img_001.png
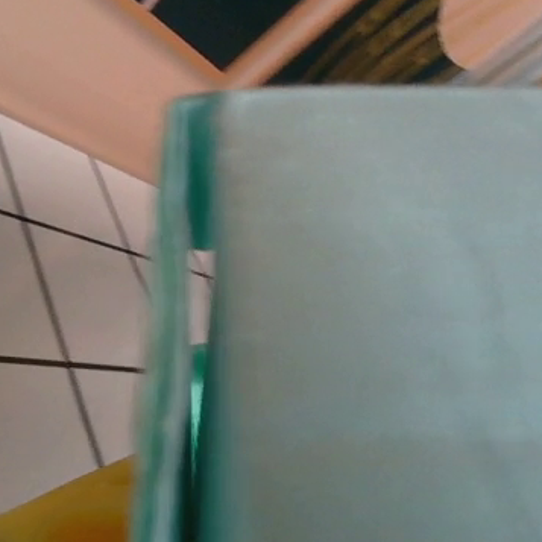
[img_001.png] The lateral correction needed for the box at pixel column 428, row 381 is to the right.
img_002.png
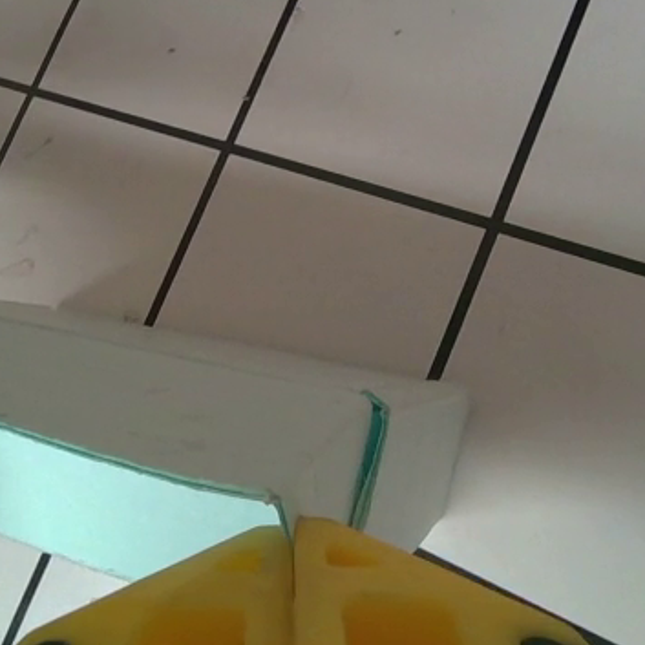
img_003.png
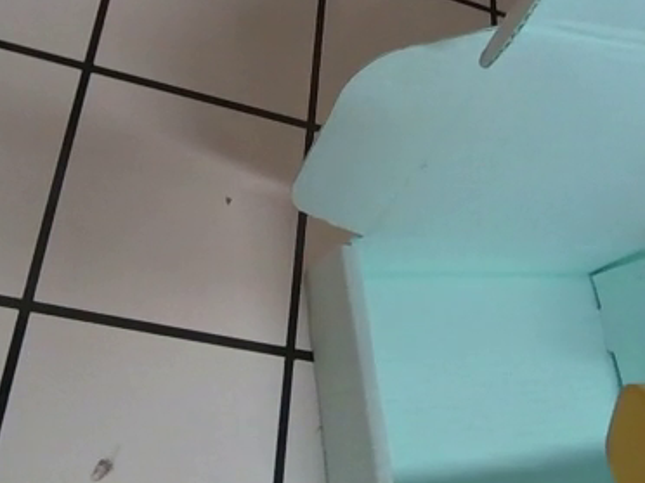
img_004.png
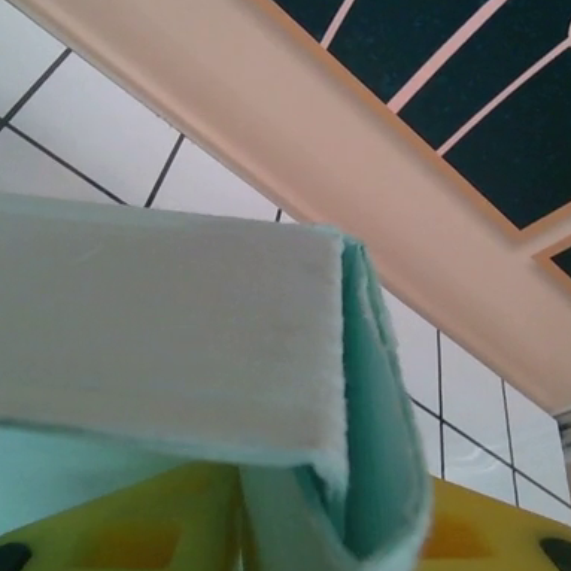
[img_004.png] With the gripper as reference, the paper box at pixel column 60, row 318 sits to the left.
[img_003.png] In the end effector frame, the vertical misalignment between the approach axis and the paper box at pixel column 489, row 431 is 0.149 m down.
